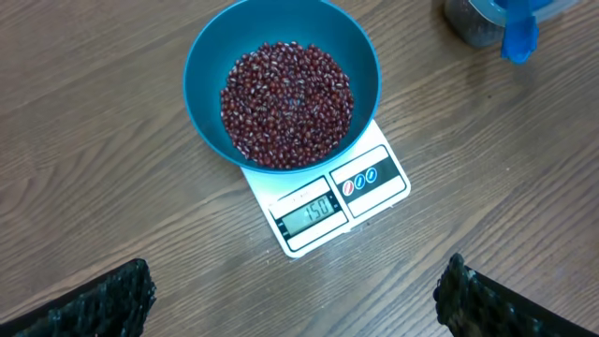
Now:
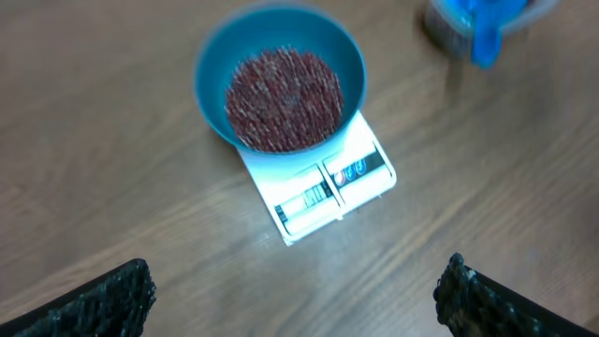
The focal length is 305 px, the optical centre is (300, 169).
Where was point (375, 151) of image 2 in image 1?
[387, 157]
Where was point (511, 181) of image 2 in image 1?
[538, 189]
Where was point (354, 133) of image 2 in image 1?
[364, 136]
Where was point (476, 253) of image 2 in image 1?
[498, 270]
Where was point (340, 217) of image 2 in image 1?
[348, 231]
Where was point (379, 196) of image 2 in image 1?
[391, 207]
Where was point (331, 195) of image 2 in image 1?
[338, 206]
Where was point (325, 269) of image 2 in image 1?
[330, 287]
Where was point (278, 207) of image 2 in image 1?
[279, 220]
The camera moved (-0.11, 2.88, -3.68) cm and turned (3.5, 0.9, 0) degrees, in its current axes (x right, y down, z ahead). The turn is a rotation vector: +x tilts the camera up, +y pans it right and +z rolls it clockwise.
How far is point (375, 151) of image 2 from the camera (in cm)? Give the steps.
Match in image 1: (387, 157)
Lens distortion: small
Corrected for the turn = (387, 157) rotated by (-3.5, -0.9, 0) degrees = (382, 176)
Parallax in y = 176 - 151 = 25 px
Pixels from centre = 176 - 169 = 7 px
Depth = (focal length × move down - pixels from centre × move ahead) / parallax = (305 × 2.88 - 7 × (-3.68)) / 25 = (878.4 - (-25.76)) / 25 = 904.16 / 25 = 36.2 cm
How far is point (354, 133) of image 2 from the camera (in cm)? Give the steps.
Match in image 1: (364, 136)
Lens distortion: small
Corrected for the turn = (364, 136) rotated by (-3.5, -0.9, 0) degrees = (359, 155)
Parallax in y = 155 - 133 = 22 px
Pixels from centre = 155 - 169 = -14 px
Depth = (focal length × move down - pixels from centre × move ahead) / parallax = (305 × 2.88 - (-14) × (-3.68)) / 22 = (878.4 - 51.52) / 22 = 826.88 / 22 = 37.6 cm
